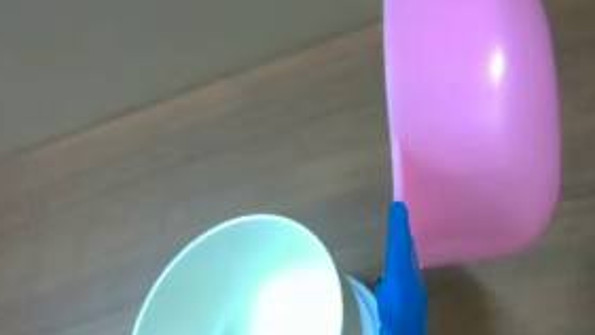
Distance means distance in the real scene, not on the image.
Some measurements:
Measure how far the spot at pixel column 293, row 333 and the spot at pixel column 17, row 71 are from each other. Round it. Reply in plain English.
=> About 44 cm, straight-line.
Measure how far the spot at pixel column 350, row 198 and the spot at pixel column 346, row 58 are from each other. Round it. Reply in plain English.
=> About 15 cm, straight-line.
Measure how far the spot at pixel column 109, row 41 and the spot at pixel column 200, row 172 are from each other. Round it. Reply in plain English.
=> About 15 cm, straight-line.
